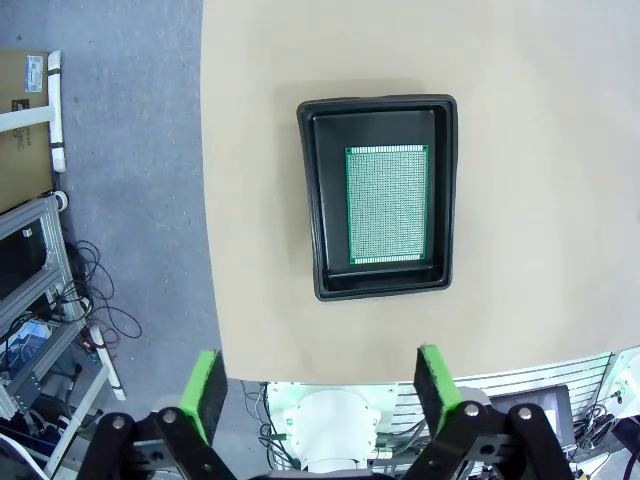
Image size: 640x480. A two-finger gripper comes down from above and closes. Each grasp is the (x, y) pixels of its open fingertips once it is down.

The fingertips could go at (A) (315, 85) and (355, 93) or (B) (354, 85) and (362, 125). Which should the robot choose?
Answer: B

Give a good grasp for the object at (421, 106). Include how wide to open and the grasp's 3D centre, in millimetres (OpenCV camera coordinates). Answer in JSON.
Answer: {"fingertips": [[296, 194], [334, 200]], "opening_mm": 37, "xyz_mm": [-5, -44, 339]}

